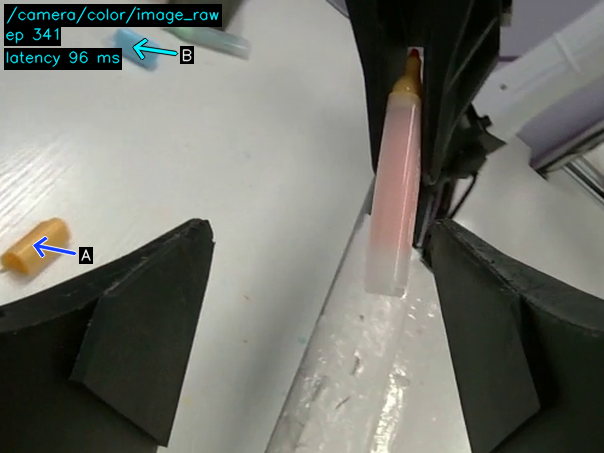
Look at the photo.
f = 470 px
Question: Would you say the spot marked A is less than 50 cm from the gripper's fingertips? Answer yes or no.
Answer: yes

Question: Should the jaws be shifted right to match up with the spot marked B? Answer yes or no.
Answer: no

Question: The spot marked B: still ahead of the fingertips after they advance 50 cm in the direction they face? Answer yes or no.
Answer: no

